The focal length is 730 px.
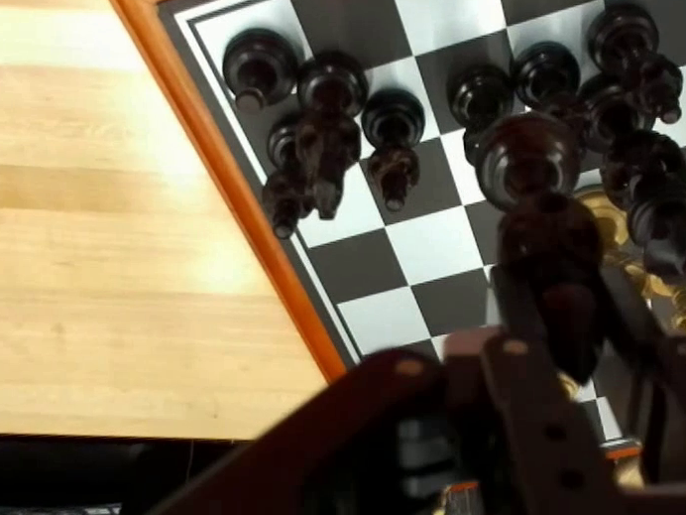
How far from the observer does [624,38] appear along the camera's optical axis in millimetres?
270

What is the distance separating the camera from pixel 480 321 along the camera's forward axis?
386 millimetres

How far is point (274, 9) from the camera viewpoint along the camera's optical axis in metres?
0.288

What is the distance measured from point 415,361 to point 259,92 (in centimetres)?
17.9

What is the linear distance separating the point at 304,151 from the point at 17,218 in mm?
194

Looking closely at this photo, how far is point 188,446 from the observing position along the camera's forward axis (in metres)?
0.974

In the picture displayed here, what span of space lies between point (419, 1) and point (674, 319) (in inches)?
7.20

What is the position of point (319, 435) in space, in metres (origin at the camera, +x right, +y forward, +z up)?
(-0.003, 0.104, -0.025)

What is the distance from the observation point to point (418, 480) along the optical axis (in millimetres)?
120

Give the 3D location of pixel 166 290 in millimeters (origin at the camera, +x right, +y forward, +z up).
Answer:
(-95, 412, -18)

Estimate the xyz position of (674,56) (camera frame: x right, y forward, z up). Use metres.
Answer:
(0.137, 0.286, 0.084)

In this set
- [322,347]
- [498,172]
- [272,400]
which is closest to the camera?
[498,172]

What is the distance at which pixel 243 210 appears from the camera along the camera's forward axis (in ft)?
1.179

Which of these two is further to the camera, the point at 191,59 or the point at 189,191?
the point at 189,191

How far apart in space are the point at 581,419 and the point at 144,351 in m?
0.377

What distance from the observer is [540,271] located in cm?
15.9

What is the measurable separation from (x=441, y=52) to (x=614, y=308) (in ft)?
0.575

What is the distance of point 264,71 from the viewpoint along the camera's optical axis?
0.955 feet

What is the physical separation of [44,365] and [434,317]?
236mm

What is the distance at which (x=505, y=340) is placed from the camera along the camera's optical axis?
127 millimetres

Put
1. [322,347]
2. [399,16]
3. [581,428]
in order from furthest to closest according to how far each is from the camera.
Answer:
[322,347], [399,16], [581,428]

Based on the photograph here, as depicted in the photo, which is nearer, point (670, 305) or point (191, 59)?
point (191, 59)
